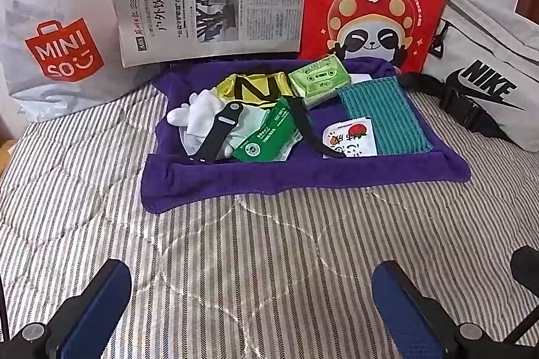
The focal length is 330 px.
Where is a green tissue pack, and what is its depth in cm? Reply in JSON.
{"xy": [270, 139], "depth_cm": 37.5}
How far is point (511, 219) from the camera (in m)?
0.33
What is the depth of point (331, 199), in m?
0.35
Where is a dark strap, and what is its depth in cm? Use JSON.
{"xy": [219, 132], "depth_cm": 36.2}
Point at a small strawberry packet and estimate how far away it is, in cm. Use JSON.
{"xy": [350, 136], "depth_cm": 37.5}
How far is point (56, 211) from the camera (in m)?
0.33
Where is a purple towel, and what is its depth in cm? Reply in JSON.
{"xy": [300, 171], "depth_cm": 33.8}
